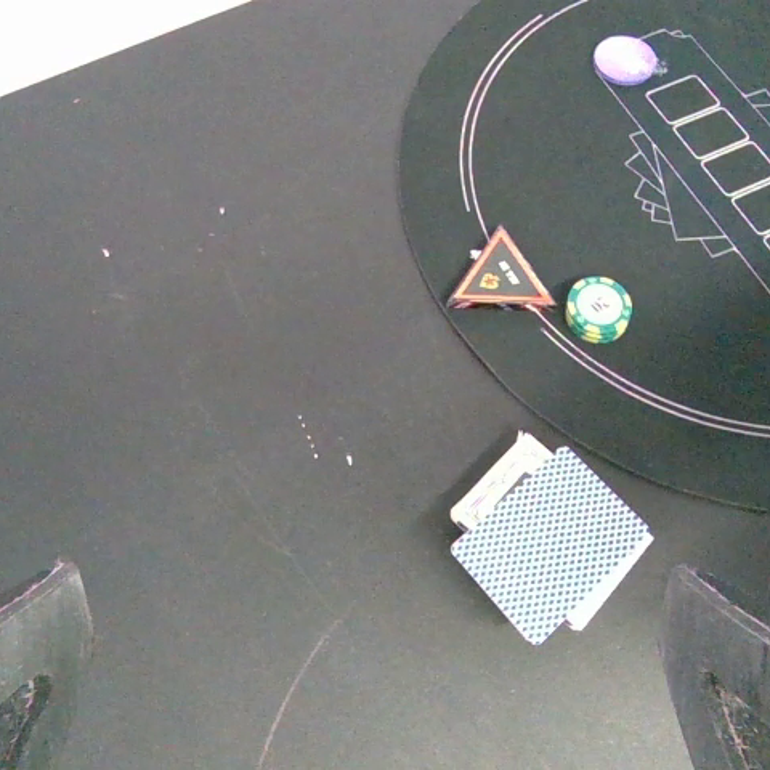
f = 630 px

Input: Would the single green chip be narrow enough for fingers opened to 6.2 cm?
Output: yes
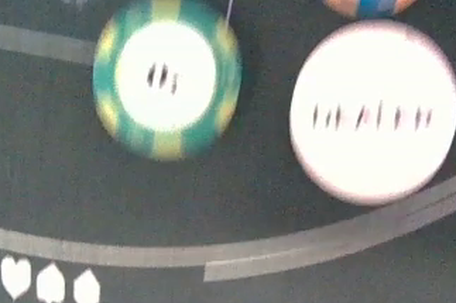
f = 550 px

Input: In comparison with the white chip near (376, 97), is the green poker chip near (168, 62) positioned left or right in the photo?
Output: left
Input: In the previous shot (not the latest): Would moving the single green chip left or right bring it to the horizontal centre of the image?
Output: left
